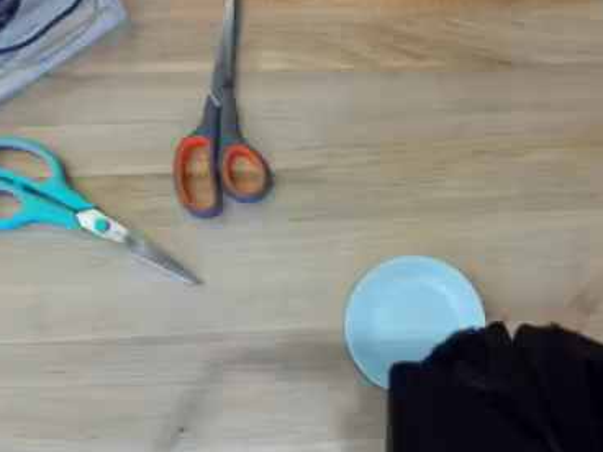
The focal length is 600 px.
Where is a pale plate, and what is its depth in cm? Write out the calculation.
Pixel: (410, 313)
Edges: (348, 347), (462, 274)
Size in pixels = sqrt((462 - 348)^2 + (347 - 274)^2) = 135 px
True size: about 11.2 cm
Distance = focal length * true size / size in pixels = 600 * 11.2 / 135 = 49.8 cm
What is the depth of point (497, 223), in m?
0.51
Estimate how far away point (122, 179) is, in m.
0.50
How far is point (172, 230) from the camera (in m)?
0.50
